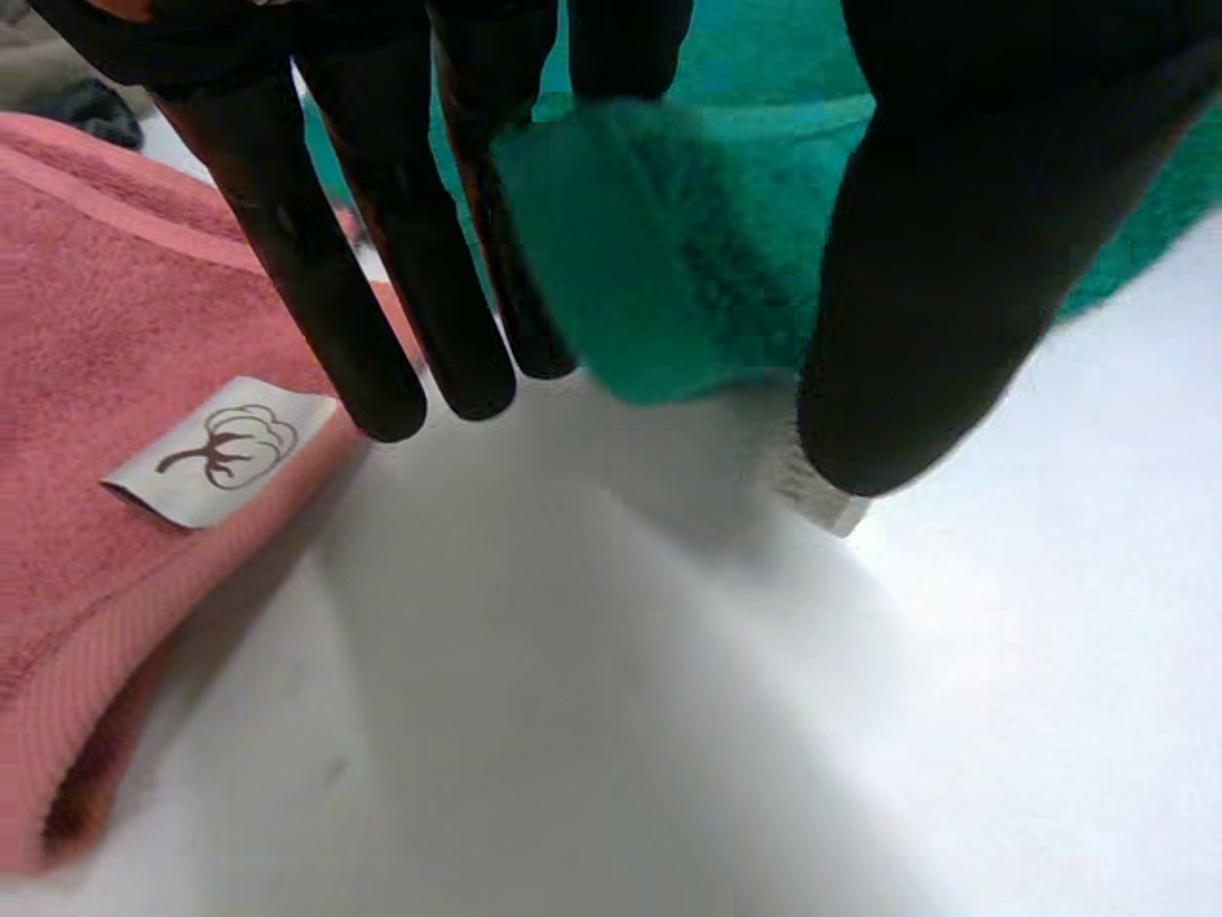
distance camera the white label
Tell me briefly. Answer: Seen from the camera, the white label lies at a depth of 18.5 centimeters.
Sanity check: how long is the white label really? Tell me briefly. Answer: Taking its longest dimension, the white label measures about 4.9 centimeters.
